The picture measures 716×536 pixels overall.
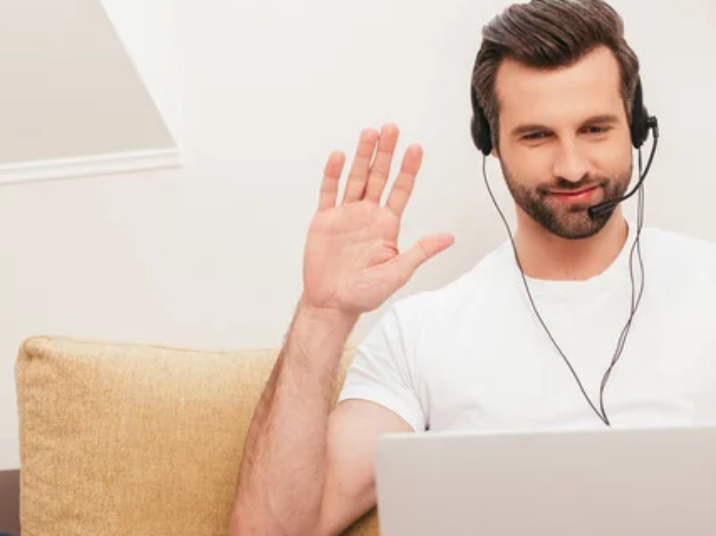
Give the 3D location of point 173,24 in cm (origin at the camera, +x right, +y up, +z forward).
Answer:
(-36, 47, 207)

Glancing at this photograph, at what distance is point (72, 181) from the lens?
2090 millimetres

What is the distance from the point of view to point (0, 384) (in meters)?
2.10

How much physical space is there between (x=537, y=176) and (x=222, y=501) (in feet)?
1.96

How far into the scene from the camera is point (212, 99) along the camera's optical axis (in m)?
2.04

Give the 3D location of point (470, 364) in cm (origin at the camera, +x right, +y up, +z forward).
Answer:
(15, -13, 142)

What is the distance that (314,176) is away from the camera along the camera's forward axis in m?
2.00

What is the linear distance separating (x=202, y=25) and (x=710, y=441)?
1.49m

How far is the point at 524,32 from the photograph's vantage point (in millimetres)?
1445

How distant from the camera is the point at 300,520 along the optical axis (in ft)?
4.23

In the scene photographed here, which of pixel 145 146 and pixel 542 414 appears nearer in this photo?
pixel 542 414

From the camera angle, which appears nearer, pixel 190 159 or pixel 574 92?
pixel 574 92

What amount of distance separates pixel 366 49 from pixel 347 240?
2.56 feet

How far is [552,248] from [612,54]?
28 centimetres

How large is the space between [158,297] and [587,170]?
38.0 inches

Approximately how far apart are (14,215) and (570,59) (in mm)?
1189

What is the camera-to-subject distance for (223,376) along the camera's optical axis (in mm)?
1474

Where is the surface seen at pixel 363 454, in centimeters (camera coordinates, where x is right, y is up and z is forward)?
(1, -24, 139)

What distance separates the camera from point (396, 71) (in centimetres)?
198

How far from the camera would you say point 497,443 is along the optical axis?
857 millimetres
